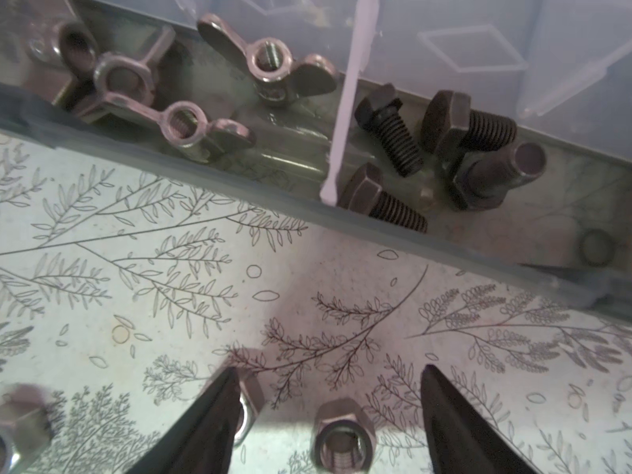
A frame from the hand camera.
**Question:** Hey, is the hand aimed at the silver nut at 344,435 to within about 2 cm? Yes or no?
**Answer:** No.

